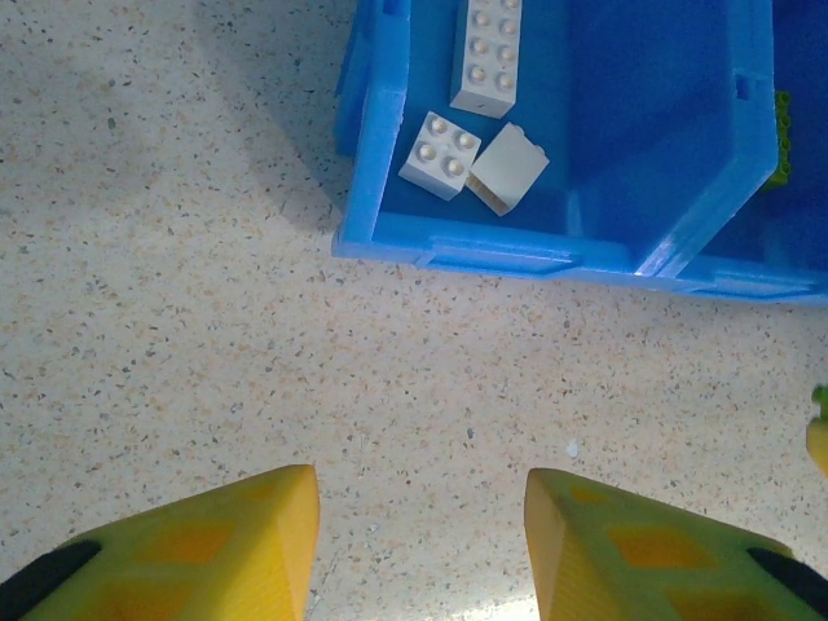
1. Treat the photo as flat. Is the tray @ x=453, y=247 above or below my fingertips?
The tray @ x=453, y=247 appears above the fingertips in the photo.
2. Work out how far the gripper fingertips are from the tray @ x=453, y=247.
Close to 5.5 inches.
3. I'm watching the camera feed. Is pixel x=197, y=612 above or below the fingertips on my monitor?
In the image, pixel x=197, y=612 is below the fingertips.
